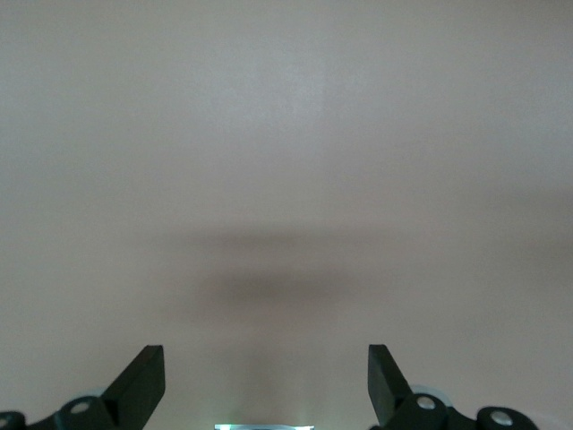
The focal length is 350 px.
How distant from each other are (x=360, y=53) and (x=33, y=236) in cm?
62.4

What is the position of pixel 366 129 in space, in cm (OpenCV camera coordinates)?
(12.6, -14.5, 56.3)

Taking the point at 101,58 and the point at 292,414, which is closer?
the point at 101,58

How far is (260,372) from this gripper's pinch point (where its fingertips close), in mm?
537

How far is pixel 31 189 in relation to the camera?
1.886ft

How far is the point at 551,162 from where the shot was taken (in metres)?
0.578

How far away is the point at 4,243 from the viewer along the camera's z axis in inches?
23.31

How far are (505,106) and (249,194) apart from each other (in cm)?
44.2

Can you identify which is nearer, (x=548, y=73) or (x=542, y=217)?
(x=548, y=73)

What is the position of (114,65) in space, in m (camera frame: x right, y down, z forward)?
(-0.274, -0.239, 0.538)

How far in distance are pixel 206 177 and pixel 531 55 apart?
1.819 feet

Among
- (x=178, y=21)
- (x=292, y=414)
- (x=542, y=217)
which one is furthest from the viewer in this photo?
(x=292, y=414)

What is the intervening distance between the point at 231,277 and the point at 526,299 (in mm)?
537

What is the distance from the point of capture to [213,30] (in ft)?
1.738

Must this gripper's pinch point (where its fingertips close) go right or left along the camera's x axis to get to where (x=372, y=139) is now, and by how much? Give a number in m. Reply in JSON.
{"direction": "right", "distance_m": 0.145}

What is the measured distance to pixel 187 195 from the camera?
0.581m

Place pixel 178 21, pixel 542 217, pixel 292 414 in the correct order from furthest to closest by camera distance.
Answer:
pixel 292 414
pixel 542 217
pixel 178 21

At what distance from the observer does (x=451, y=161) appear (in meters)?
0.575

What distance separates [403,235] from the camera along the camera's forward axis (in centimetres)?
60.0

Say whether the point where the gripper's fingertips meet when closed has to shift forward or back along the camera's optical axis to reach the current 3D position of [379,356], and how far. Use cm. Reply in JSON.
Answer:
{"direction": "back", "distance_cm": 3.0}

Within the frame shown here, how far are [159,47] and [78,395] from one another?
646 millimetres

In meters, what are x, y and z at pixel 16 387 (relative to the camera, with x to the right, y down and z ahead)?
(-0.512, 0.316, 0.648)

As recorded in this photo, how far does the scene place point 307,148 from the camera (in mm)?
568

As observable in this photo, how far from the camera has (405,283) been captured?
24.32 inches

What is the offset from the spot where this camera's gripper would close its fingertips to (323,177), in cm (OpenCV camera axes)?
(6.7, -13.1, 41.4)

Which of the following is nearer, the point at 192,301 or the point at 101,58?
the point at 101,58

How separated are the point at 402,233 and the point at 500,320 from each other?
256 millimetres
